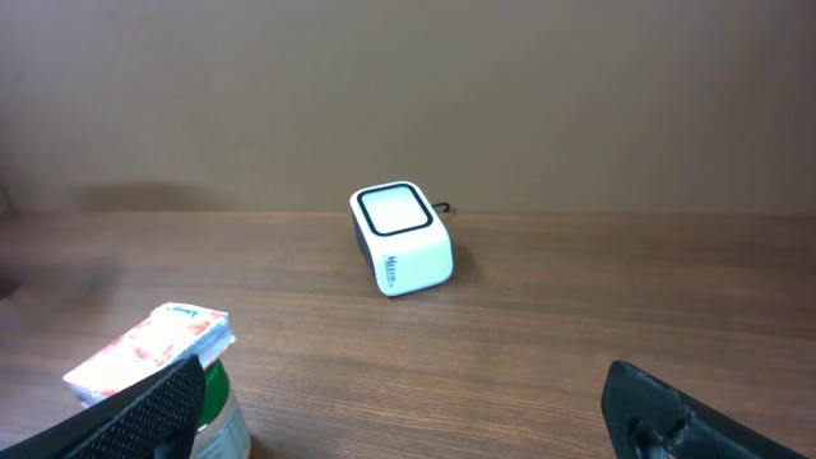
Query: How far is the white barcode scanner from where the picture was taken in cm?
Result: About 44.2 centimetres.
